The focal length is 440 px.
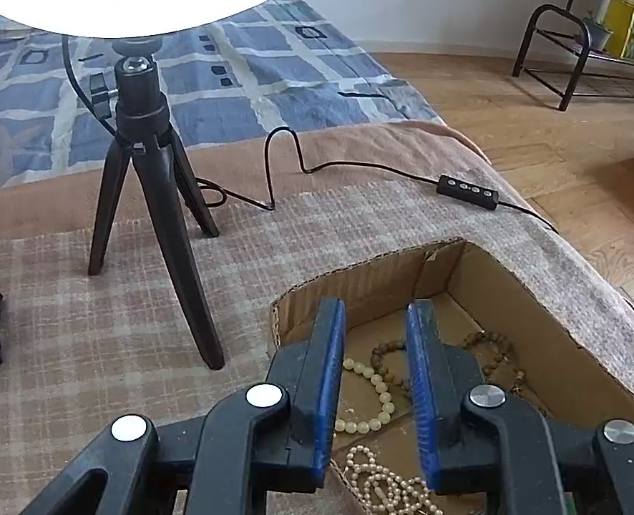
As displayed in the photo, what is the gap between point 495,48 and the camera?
1841 millimetres

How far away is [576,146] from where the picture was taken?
131.0 cm

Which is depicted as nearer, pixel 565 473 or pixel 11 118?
pixel 565 473

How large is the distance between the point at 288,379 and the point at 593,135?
1.75m

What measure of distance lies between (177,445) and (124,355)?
249 millimetres

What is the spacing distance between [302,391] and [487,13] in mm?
2099

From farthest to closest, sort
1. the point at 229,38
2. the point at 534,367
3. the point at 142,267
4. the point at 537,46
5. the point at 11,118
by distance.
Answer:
1. the point at 537,46
2. the point at 229,38
3. the point at 11,118
4. the point at 142,267
5. the point at 534,367

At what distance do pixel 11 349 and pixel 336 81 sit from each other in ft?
1.99

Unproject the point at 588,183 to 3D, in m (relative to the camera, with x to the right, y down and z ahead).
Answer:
(0.825, -0.209, 1.151)

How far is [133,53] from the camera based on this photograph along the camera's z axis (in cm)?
19.0

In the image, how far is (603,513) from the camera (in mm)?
51

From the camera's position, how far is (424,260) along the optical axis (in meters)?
0.32

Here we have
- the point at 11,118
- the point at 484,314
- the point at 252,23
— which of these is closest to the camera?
the point at 484,314

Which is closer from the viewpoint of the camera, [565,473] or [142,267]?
[565,473]

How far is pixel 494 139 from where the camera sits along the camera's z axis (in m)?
1.26

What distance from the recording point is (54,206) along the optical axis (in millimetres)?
382

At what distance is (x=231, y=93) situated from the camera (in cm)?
61.1

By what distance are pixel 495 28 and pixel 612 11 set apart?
591 millimetres

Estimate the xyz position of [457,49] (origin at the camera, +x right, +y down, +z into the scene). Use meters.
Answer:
(0.633, -0.947, 1.785)

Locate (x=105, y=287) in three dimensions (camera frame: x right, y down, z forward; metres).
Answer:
(-0.173, 0.029, 0.332)

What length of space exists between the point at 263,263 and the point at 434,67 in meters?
1.57

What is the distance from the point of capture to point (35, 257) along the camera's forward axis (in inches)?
13.26

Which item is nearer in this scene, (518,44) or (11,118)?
(11,118)
